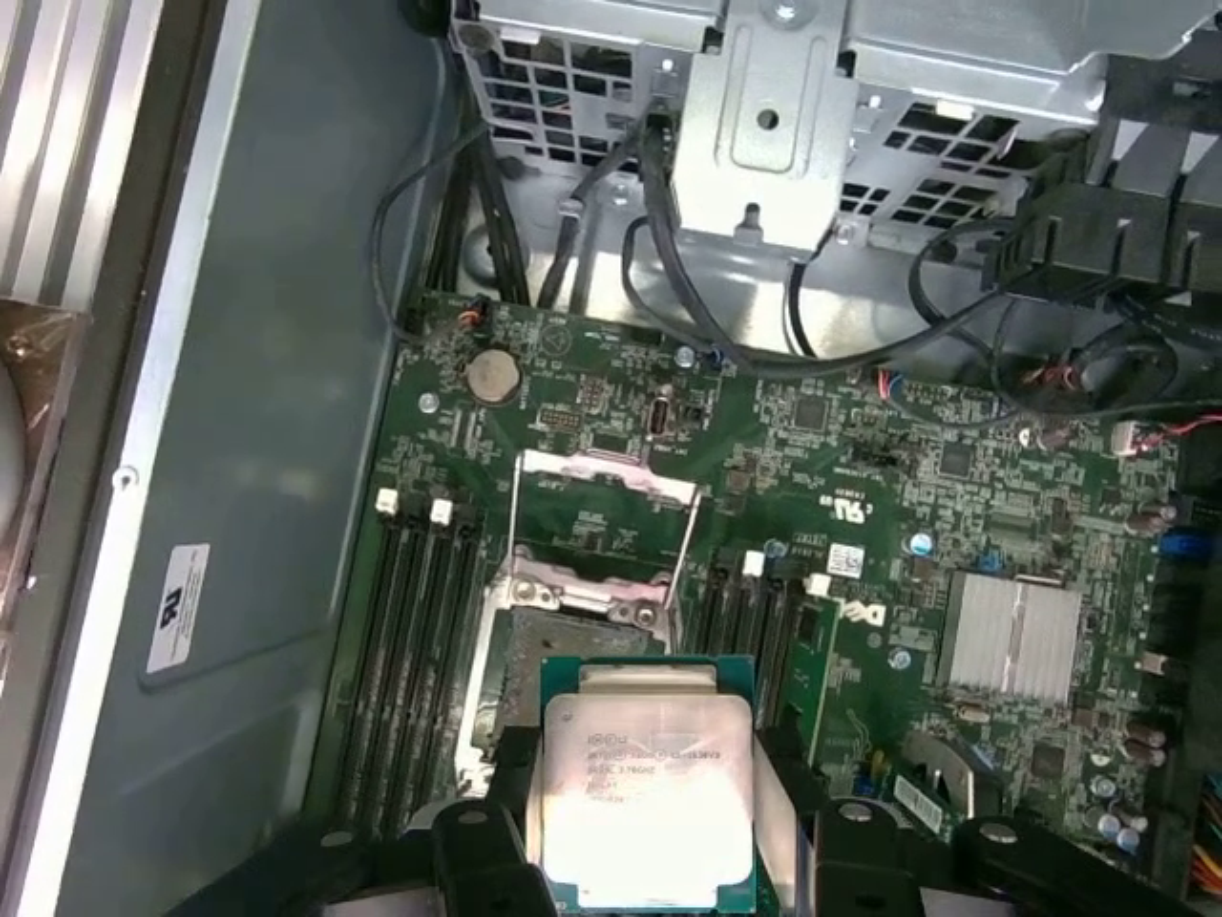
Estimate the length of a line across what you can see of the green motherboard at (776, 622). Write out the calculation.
Real size ≈ 30.1 cm
Edge pixels: (354, 552), (1138, 683)
Size in pixels = √((1138 - 354)² + (683 - 552)²) = 795 px
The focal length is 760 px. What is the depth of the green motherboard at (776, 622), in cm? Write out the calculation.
Distance = focal length · real size / size in pixels = 760 · 30.1 / 795 = 28.8 cm
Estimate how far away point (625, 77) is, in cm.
23.9
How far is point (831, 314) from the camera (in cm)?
30.8
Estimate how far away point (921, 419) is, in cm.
29.1
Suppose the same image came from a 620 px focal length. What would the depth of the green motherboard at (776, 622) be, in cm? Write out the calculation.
Distance = focal length · real size / size in pixels = 620 · 30.1 / 795 = 23.5 cm
